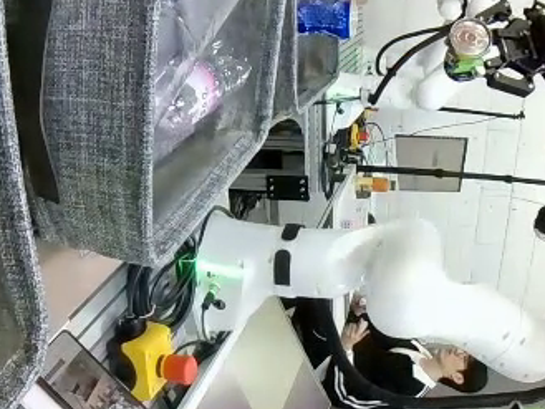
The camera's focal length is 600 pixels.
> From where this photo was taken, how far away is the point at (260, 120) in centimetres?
57.5cm.
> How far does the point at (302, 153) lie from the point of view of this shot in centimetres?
206.9cm.
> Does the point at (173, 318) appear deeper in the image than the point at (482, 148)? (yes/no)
No.
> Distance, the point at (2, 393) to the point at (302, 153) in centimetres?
186.2cm.
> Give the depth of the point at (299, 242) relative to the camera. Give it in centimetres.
92.4cm.
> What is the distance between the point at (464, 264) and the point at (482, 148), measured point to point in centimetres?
79.8cm.
